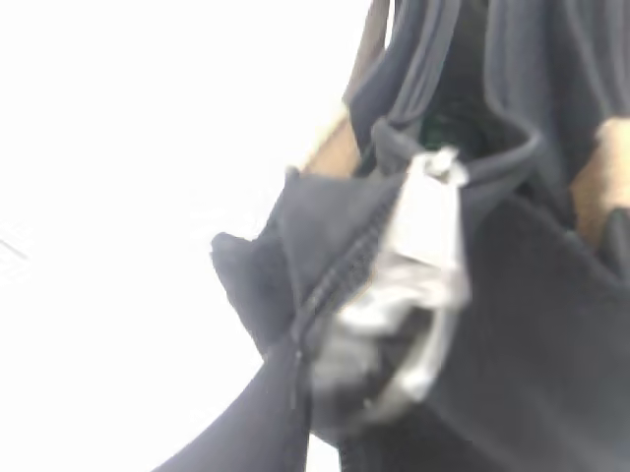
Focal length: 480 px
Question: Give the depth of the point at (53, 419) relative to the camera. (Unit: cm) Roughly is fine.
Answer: 26 centimetres.

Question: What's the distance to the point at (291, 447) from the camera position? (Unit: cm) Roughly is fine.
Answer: 7 centimetres.

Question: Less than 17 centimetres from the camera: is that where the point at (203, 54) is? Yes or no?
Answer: No.

